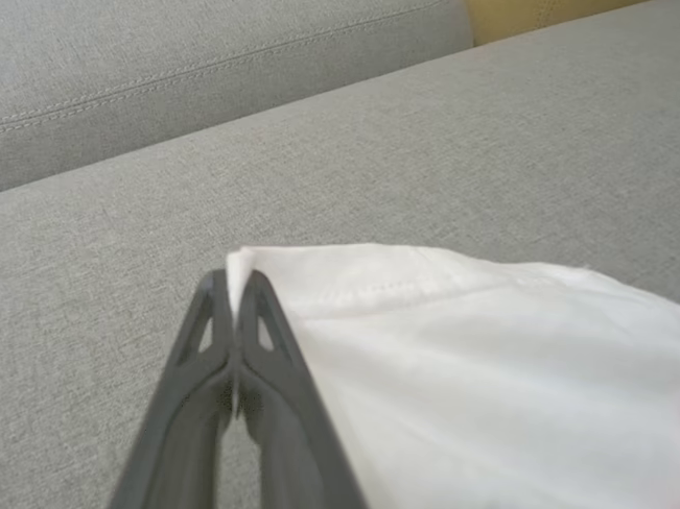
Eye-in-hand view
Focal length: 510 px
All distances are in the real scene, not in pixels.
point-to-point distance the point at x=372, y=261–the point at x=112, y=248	4.4 in
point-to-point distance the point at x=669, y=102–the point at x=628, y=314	7.8 in
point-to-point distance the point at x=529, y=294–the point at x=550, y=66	9.2 in
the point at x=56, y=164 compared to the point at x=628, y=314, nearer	the point at x=628, y=314
